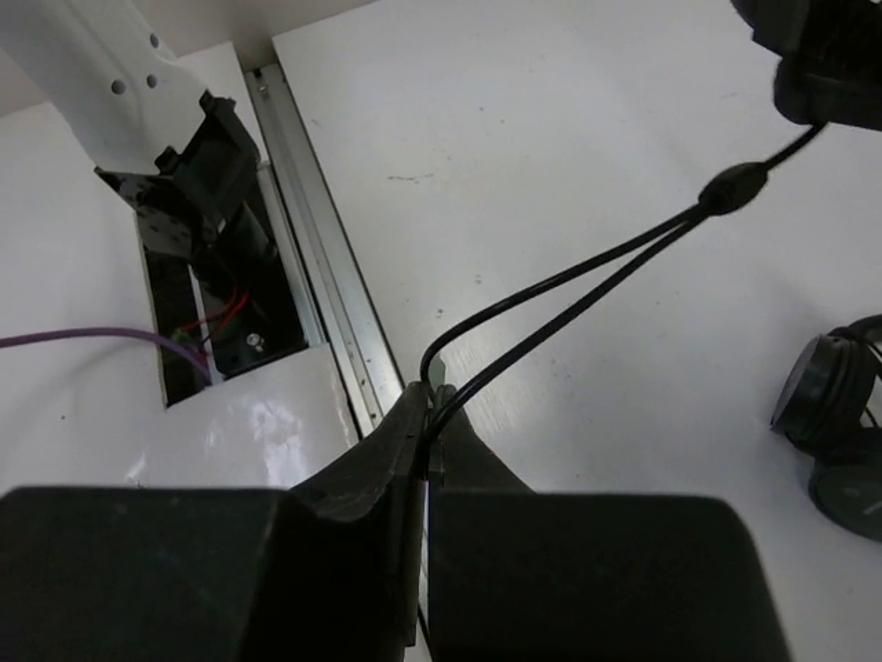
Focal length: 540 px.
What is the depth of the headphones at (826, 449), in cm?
31.9
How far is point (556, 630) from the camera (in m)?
0.028
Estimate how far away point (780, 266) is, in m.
0.408
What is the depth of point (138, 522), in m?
0.032
